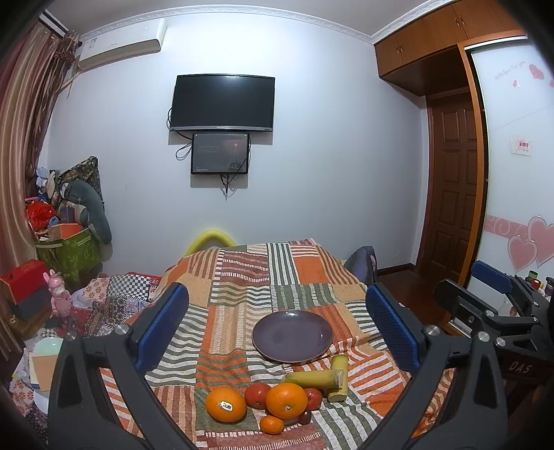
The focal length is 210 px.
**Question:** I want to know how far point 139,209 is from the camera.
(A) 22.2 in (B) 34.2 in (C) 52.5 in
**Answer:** C

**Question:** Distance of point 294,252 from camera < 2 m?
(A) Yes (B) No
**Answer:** A

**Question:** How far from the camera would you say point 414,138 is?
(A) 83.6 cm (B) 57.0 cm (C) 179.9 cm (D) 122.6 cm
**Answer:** C

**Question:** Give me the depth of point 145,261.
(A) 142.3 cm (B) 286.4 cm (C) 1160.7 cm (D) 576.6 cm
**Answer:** A

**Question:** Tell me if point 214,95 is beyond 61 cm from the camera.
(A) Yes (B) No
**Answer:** A

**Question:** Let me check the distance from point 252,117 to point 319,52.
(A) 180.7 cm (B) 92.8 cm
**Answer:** B

